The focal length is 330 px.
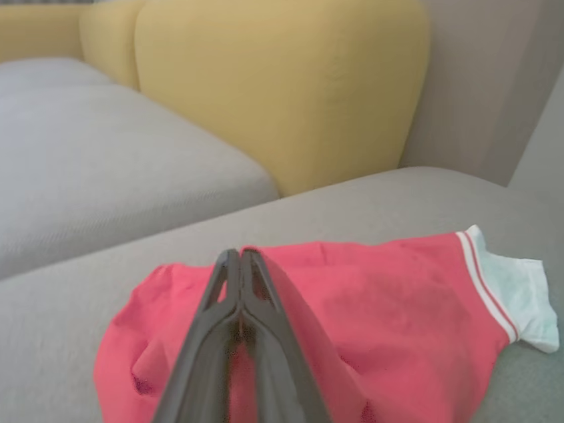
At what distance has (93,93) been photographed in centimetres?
111.2

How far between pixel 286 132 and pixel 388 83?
21.4 cm

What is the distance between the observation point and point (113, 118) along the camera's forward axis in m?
0.828

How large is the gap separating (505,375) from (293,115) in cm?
54.4

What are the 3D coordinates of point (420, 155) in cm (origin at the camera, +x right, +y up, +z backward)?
(32.7, 13.4, -83.4)

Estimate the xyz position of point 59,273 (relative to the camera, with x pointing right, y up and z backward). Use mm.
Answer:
(-241, -66, -319)

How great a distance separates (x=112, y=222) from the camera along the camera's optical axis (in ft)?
1.609

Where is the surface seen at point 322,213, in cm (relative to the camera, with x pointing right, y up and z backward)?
(5.4, -0.4, -46.6)

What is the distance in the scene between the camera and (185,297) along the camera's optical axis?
25.3cm

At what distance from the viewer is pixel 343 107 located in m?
0.641

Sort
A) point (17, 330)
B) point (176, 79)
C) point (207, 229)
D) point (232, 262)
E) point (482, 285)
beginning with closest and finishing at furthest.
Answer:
point (232, 262) < point (17, 330) < point (482, 285) < point (207, 229) < point (176, 79)

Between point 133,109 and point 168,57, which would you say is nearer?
point 133,109

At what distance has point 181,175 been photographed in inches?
23.58

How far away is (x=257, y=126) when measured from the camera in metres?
0.769

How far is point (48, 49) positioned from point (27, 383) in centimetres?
271.4

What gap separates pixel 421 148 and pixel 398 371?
72.8 cm

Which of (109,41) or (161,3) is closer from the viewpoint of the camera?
(161,3)

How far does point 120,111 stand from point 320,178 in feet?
2.017

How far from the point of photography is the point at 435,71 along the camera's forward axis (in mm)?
760

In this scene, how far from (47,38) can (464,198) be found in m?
2.717

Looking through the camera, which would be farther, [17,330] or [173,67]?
[173,67]

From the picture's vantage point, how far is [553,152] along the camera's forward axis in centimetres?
81.3

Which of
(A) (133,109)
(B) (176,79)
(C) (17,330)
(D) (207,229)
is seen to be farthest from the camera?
(B) (176,79)
